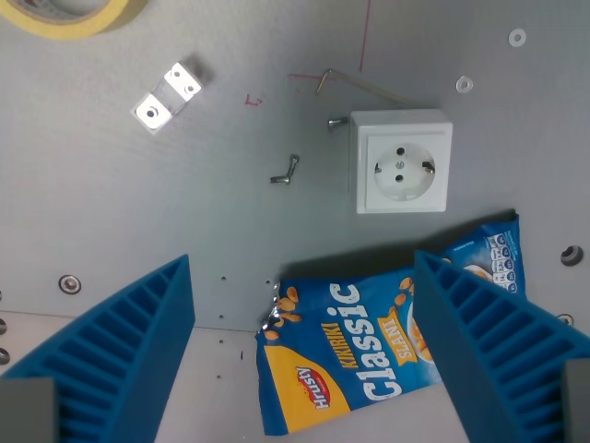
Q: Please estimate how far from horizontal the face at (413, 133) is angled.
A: 6°
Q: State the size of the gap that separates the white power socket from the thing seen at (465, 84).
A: 2 cm
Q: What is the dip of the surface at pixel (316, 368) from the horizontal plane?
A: 4°
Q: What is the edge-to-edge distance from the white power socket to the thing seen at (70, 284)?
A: 23 cm
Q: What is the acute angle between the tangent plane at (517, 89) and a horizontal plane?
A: 0°
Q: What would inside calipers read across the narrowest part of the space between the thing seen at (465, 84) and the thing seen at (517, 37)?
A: 3 cm
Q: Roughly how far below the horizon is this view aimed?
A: 66°
